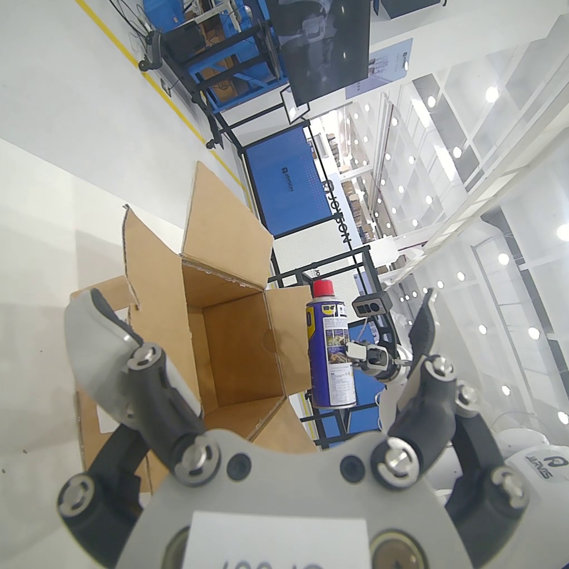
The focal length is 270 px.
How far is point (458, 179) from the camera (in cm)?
459.9
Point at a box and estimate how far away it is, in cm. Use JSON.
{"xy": [234, 337], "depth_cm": 52.6}
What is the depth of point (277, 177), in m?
3.839
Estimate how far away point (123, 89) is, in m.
1.604
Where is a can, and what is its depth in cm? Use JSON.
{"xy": [327, 329], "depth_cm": 40.3}
